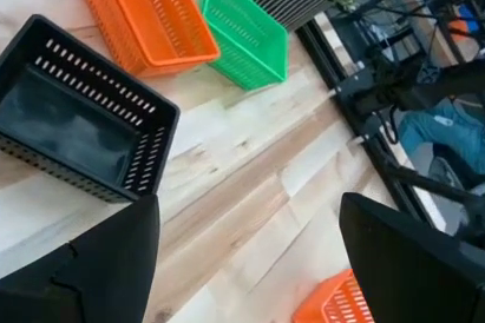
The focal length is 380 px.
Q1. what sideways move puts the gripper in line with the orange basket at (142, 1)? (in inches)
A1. Left: 4.1 inches

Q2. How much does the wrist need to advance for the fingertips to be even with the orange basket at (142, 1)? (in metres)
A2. Roughly 0.426 metres

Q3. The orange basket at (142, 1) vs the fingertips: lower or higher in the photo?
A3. Higher

